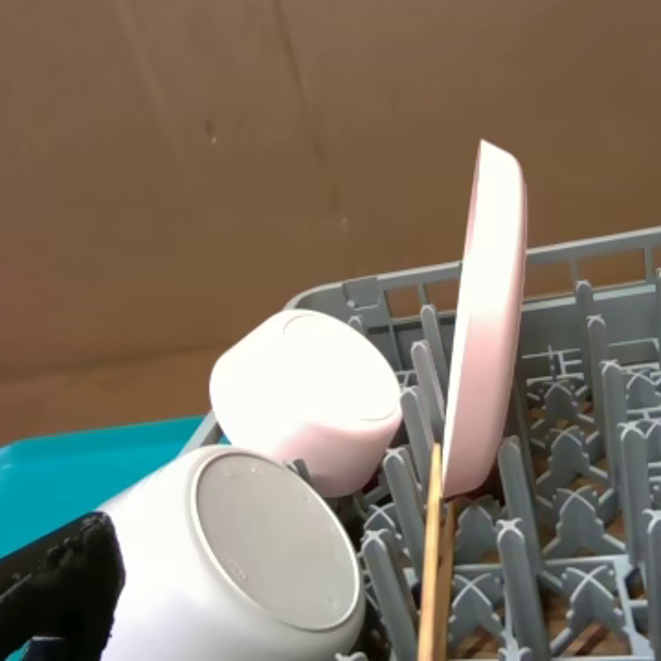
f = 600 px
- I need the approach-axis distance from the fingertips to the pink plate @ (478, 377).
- 13.4 cm.
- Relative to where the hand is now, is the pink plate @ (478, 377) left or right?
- Right.
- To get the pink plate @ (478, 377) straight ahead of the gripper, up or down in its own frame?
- Down.
